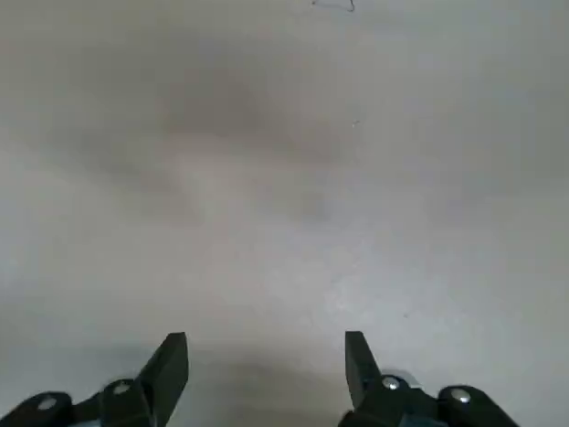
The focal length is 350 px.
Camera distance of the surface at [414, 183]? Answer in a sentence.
The surface at [414, 183] appears at a camera distance of 20.7 centimeters.

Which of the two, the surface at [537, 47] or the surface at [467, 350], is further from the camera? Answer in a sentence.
Of the surface at [537, 47] and the surface at [467, 350], the one with the larger depth is the surface at [467, 350].

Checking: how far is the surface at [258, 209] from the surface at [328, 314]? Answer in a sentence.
The surface at [258, 209] and the surface at [328, 314] sit about 8.2 centimeters from each other.

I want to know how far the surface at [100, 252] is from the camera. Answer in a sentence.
The surface at [100, 252] is at a depth of 21.2 centimeters.

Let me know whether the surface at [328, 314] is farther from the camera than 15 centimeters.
Yes.

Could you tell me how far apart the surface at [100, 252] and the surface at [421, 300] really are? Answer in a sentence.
Between the surface at [100, 252] and the surface at [421, 300], the distance is 20.2 centimeters.

